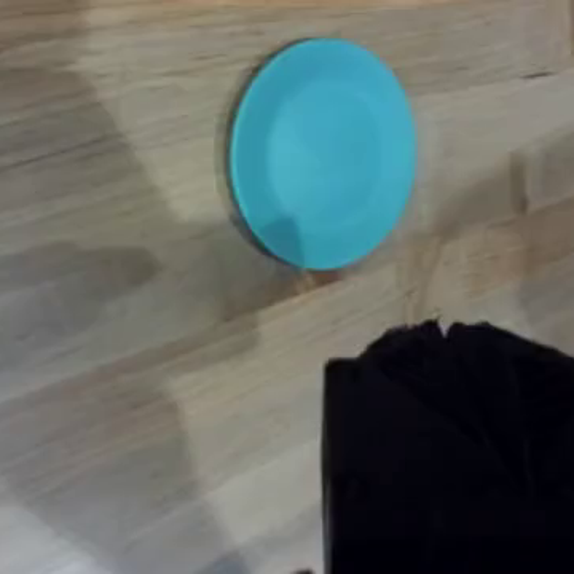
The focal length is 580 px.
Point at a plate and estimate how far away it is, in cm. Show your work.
Location: (321, 157)
Opposite edges: (322, 39), (322, 268)
Apparent size = 268 - 39 = 229 px
Physical size ≈ 11.4 cm
Depth = focal length · physical size / apparent size = 580 · 11.4 / 229 = 28.9 cm
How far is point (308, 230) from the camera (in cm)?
30.5
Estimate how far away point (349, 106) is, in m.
0.301
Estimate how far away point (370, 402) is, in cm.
15.2
